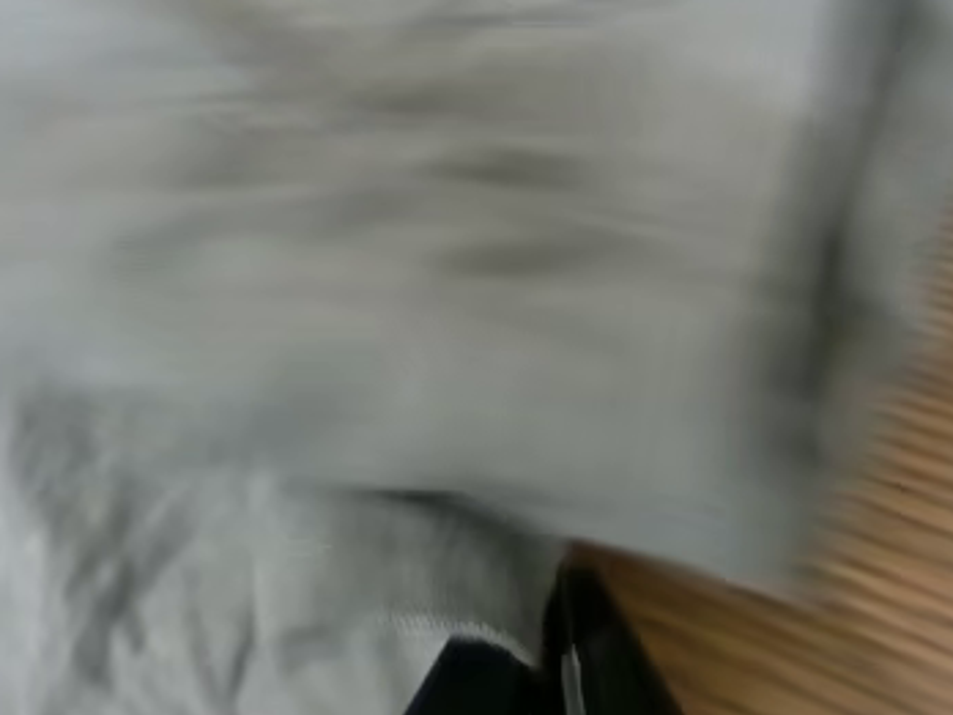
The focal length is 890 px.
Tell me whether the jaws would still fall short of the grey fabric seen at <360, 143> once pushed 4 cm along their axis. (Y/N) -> Y.
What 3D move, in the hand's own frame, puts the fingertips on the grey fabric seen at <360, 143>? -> 30 mm to the left, 31 mm up, 70 mm forward.
